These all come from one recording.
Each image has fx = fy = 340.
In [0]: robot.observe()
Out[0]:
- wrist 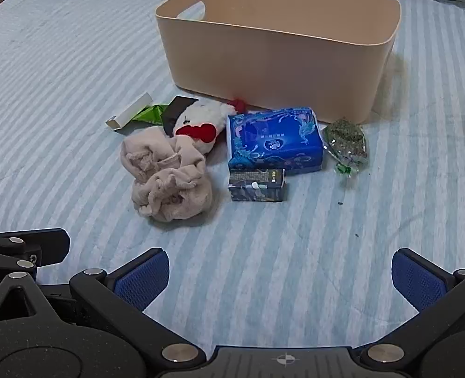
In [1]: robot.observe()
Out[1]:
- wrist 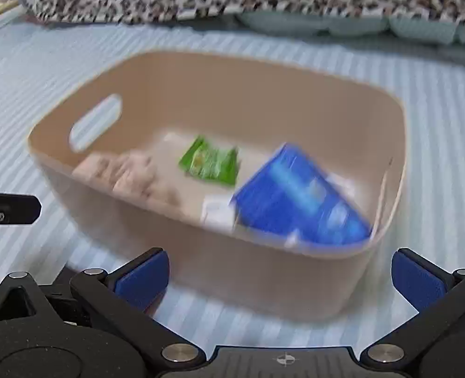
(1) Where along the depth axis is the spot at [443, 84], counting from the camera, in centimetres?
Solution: 48.6
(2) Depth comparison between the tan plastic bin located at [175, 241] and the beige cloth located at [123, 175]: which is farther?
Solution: beige cloth
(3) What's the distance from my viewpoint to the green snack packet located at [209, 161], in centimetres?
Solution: 38.3
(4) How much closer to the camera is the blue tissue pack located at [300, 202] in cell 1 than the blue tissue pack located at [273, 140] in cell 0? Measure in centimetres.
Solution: 8.9
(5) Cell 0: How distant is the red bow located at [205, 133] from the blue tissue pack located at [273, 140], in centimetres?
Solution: 7.0
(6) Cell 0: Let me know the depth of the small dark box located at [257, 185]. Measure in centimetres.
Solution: 32.6
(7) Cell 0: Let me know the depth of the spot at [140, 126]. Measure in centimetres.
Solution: 43.5
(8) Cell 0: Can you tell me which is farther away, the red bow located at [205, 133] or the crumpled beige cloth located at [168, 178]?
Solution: red bow
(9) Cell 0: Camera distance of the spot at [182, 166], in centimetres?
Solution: 30.9
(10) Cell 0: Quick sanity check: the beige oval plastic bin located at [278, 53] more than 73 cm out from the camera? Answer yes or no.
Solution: no
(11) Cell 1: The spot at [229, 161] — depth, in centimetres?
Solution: 37.8
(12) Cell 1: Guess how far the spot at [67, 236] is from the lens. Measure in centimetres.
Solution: 33.2
